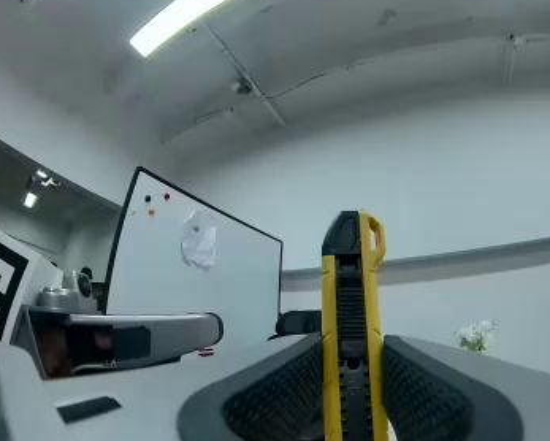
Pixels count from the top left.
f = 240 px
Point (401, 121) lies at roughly 1.78 metres from the camera.
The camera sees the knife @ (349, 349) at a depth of 0.10 metres.
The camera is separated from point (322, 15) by 1.64 metres.
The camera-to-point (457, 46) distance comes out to 1.24 metres.
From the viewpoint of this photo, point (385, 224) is 1.56 metres away.
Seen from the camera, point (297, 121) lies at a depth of 2.53 metres.
